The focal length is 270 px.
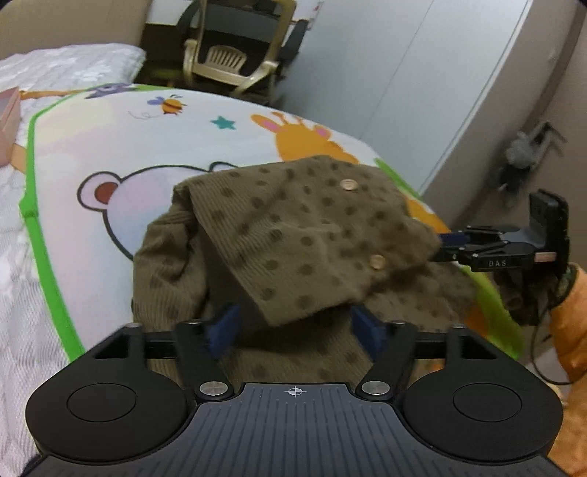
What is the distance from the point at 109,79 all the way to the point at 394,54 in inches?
41.14

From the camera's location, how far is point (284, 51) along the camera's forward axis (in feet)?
3.303

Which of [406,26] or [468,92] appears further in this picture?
[406,26]

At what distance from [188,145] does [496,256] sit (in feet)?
1.371

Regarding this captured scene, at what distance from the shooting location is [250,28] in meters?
1.130

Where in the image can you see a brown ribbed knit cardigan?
(293,227)

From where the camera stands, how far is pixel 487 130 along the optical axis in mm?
793

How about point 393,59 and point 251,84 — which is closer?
point 393,59

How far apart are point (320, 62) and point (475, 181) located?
102.7 centimetres

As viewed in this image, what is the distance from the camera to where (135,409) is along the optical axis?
0.047 m

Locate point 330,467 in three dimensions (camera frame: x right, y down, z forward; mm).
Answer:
(6, 41, 37)

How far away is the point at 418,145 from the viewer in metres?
0.902

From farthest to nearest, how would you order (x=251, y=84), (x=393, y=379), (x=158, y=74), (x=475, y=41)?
(x=158, y=74), (x=251, y=84), (x=475, y=41), (x=393, y=379)

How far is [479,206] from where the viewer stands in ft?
3.840

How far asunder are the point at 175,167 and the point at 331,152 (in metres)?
0.309

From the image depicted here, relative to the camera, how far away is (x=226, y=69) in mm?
1087

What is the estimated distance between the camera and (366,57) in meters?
1.021

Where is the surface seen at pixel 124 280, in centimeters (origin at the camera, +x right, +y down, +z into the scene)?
(-13.1, 2.8, 17.9)

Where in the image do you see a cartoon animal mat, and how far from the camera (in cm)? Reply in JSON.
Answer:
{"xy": [183, 139], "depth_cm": 35.4}
